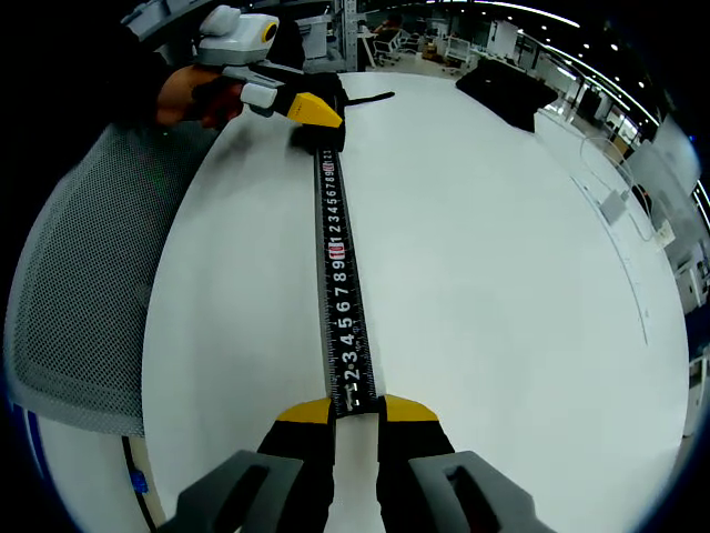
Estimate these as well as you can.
- Work out how far the spot at (511, 366) is from the camera's viewpoint. Roughly is fine. Answer in a sentence.
- It's about 128 mm away.
- Which is closest to the camera between the spot at (255, 416) and the spot at (222, 312)? Answer in a sentence.
- The spot at (255, 416) is nearer.
- What's the straight distance from the spot at (343, 402) over to the spot at (381, 359)? Roughly is fine. Tell me briefly.
- Roughly 41 mm in a straight line.
- What is the distance between the spot at (484, 452) and the spot at (222, 312), measured point to point? Roughly is fine. Tell me briefly.
- Somewhere around 203 mm.
